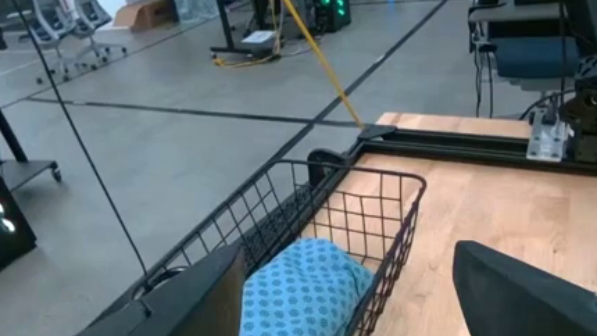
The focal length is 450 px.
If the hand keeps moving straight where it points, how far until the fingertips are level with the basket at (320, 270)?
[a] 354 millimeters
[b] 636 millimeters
[a]
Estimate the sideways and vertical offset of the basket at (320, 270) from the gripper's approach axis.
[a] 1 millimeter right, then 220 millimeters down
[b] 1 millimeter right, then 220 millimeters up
[a]
